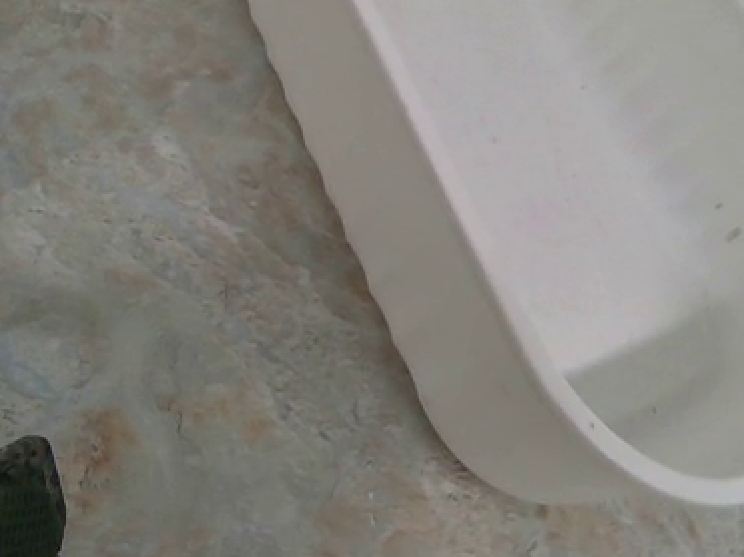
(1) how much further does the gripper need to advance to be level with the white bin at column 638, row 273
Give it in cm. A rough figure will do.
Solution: approximately 16 cm
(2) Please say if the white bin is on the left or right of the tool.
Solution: right
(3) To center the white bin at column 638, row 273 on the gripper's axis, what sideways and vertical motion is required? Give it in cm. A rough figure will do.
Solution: right 7 cm; down 7 cm
